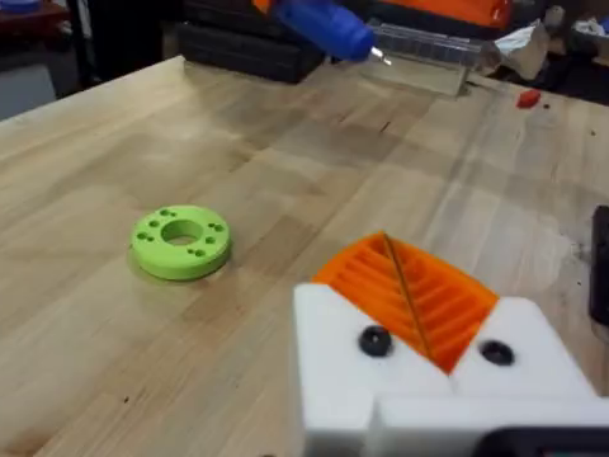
<question>How far into the scene is the spot at 58,320, counting from the camera? A rough figure will do.</question>
<answer>35 centimetres</answer>
<question>Let me know the depth of the spot at 169,309. A rough figure will do.</question>
<answer>37 centimetres</answer>
<question>Where along the depth axis is the spot at 574,297, counting from the camera? A rough figure will do.</question>
<answer>44 centimetres</answer>
<question>How far off is the spot at 404,194 from whoever took this picture? A rough figure will do.</question>
<answer>55 centimetres</answer>
<question>How far off is the spot at 58,320 from the spot at 287,368? A rough figure will do.</question>
<answer>18 centimetres</answer>
<question>In terms of distance from the camera, does the spot at 71,306 exceed the spot at 225,194? Reply YES or NO.</question>
<answer>NO</answer>
